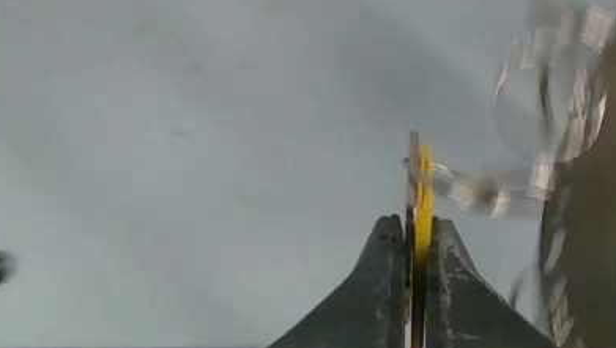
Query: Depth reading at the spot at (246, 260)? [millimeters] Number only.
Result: 434
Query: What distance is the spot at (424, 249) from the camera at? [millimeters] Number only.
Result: 118
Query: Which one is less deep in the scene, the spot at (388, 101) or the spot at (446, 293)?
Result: spot at (446, 293)
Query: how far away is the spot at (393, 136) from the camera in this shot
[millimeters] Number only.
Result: 441
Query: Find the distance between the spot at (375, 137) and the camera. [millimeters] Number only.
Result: 443
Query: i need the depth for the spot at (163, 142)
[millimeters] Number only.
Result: 468
